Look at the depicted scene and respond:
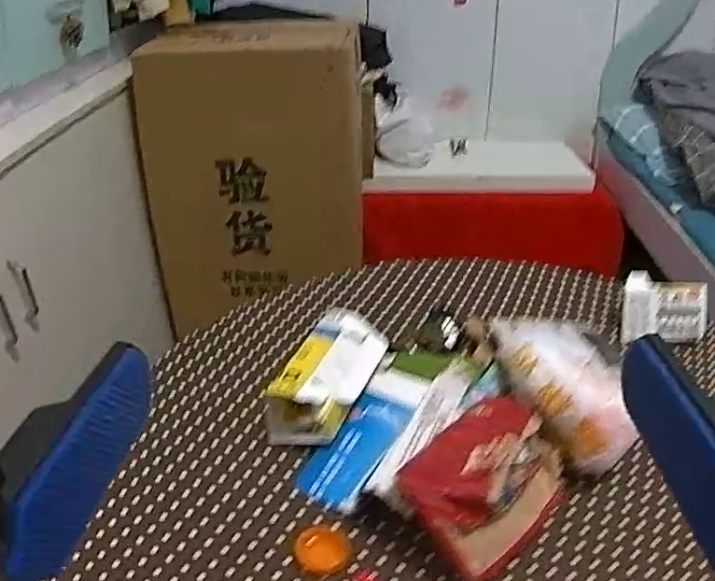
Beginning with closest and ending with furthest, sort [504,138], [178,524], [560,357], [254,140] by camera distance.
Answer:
[178,524] < [560,357] < [254,140] < [504,138]

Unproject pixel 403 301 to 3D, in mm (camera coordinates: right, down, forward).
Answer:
(43, 10, 533)

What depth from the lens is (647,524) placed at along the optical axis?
12.40 inches

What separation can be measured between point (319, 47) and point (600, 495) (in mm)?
887

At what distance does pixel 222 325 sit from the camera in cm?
50.3

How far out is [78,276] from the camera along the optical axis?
0.927 m

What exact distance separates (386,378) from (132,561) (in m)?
0.221

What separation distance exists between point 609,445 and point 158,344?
3.836 feet

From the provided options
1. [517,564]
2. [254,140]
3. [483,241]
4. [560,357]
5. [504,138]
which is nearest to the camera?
[517,564]

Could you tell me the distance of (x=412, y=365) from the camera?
0.430m

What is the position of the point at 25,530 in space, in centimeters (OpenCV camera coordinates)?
(-4.8, 3.7, 6.8)

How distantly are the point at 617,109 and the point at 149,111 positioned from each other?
4.582 feet

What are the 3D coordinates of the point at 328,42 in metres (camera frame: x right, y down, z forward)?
(-0.058, -0.455, 0.993)

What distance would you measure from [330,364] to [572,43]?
1614 mm

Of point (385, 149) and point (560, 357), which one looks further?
point (385, 149)

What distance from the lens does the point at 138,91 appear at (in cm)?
102.7

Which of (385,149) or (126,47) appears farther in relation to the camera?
(385,149)

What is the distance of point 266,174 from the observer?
1125 mm

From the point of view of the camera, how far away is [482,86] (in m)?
1.697

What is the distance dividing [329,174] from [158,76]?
39.4 centimetres

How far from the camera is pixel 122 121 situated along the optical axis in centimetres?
104.1

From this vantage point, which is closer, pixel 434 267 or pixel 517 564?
pixel 517 564

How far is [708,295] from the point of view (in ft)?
3.618
